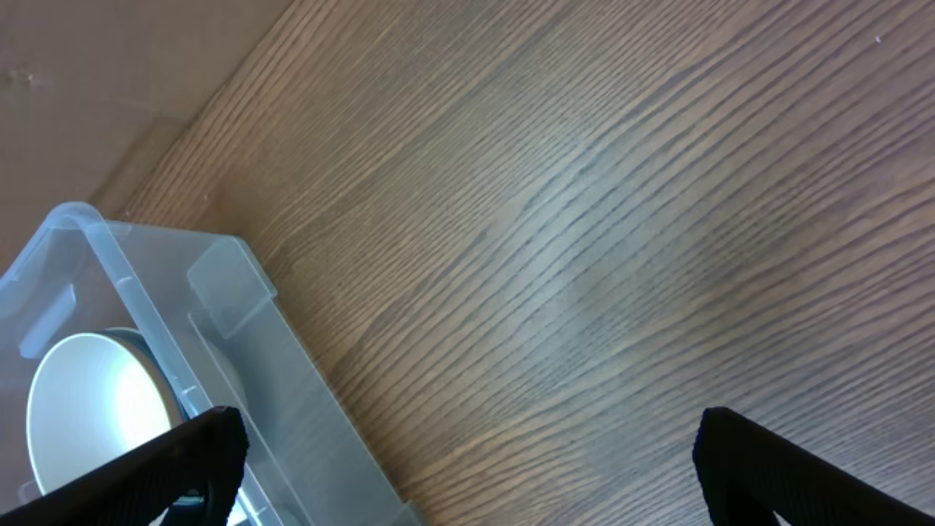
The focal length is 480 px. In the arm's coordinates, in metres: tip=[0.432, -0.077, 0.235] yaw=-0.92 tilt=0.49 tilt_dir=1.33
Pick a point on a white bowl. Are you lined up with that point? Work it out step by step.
White bowl: pixel (102, 408)
Going straight down, the gripper lands at: (579, 295)
Offset right in the image ~ -0.374 m
Offset up in the image ~ -0.102 m
Image right, in the arm's axes = (cos(yaw), sin(yaw)) = (cos(-0.92), sin(-0.92)) = (0.606, -0.796)
Image up, in the arm's axes = (-sin(yaw), cos(yaw)) = (0.796, 0.606)
Move = offset right * image right + offset up * image up = -0.374 * (0.606, -0.796) + (-0.102) * (0.796, 0.606) = (-0.308, 0.236) m
New position = tip + move = (0.432, -0.077) + (-0.308, 0.236) = (0.124, 0.159) m
Distance to move = sqrt((-0.308)**2 + 0.236**2) = 0.388 m
Lined up (within 0.02 m)? 0.388 >= 0.02, so no
